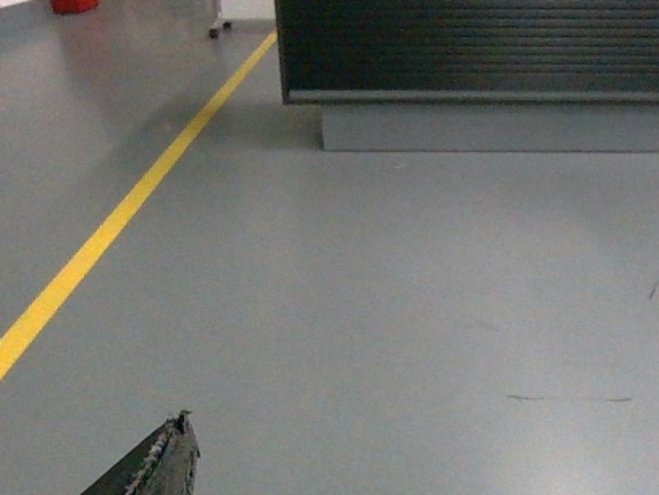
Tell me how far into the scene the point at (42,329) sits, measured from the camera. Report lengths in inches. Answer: approx. 44.9 inches
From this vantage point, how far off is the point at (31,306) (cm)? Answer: approx. 120.0 centimeters
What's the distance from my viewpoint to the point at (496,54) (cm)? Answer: approx. 162.4 centimeters
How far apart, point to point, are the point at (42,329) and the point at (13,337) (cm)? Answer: approx. 4.5 centimeters
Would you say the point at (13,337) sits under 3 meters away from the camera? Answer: yes
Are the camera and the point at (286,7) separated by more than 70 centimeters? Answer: yes
